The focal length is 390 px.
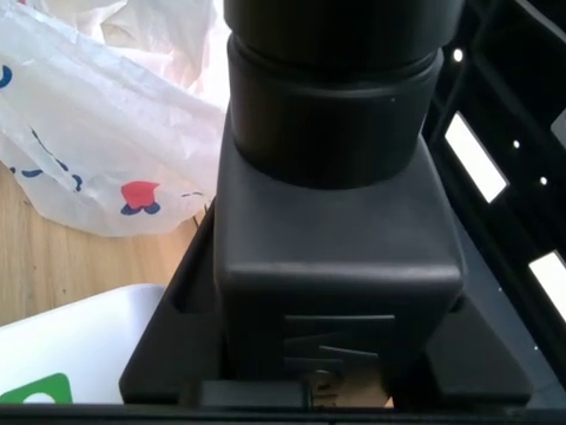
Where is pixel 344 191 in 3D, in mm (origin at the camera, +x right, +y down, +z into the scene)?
(10, -3, 66)

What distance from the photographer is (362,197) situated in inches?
2.57

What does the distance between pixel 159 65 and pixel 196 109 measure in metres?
0.187

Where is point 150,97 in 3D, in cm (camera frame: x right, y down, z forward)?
(-5.0, -4.3, 14.2)

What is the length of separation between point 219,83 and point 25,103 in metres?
0.197

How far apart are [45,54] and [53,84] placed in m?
0.011

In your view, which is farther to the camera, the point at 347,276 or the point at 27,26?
the point at 27,26

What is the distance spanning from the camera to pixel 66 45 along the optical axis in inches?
4.60

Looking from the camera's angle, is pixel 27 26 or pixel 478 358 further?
pixel 27 26

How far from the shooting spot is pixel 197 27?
311 millimetres

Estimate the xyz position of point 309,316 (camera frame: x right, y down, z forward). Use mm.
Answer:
(4, 17, 62)

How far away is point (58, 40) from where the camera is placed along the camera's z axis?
11.5 centimetres

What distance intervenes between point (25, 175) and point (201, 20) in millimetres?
212

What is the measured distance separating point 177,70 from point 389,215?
29.2 cm

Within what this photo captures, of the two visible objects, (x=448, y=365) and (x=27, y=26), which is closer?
(x=448, y=365)

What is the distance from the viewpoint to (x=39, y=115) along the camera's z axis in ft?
0.443

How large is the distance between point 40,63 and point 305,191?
10.5 cm

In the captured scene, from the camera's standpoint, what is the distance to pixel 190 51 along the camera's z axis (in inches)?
12.26

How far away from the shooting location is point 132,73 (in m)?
0.132

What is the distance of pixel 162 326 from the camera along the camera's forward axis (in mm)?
77

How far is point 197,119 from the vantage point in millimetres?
160
